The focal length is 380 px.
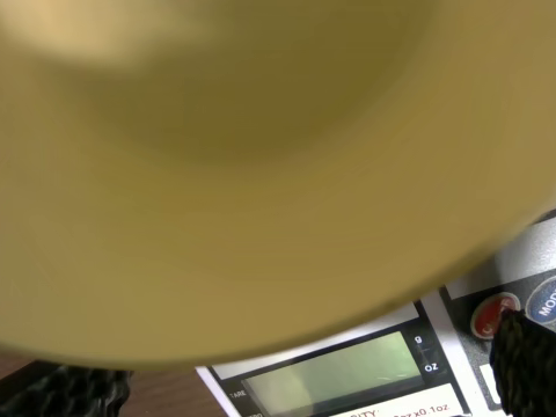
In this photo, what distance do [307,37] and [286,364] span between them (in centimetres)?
9.0

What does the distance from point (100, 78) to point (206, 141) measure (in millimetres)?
27

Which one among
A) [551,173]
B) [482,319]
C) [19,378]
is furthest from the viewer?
[482,319]

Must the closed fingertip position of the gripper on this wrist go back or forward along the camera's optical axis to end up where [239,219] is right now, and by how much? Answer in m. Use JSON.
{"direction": "back", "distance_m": 0.036}

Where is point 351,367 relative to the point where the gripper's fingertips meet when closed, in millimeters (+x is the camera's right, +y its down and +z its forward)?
(14, 13, 14)

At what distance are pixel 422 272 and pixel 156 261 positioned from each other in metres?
0.04

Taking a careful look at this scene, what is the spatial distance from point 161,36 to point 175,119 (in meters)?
0.02

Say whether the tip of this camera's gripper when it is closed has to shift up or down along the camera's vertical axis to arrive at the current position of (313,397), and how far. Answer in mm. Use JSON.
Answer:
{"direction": "down", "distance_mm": 25}

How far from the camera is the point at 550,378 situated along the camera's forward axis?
71 mm

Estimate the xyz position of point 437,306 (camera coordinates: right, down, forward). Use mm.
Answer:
(43, 26, 97)

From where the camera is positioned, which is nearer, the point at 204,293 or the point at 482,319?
the point at 204,293

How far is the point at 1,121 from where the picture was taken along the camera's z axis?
0.231 feet

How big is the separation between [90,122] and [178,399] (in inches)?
4.62

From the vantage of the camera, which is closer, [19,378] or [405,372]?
[19,378]

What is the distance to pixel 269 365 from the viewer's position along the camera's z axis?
11.5 cm

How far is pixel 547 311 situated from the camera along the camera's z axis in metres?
0.09

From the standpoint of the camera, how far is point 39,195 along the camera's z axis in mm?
64

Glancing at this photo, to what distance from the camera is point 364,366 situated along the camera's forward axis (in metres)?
0.11

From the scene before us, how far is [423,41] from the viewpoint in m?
0.06

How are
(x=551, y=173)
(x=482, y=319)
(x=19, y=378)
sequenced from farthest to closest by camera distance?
(x=482, y=319) > (x=19, y=378) > (x=551, y=173)

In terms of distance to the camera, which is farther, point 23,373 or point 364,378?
point 364,378

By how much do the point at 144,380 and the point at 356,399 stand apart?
87mm

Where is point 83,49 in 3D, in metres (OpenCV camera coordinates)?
(-0.041, -0.033, 0.083)

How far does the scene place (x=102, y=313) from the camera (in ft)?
0.15

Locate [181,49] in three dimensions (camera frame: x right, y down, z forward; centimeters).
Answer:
(-2.0, -3.3, 8.0)

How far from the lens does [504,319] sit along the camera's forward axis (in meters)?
0.09

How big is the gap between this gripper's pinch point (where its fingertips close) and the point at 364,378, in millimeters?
28
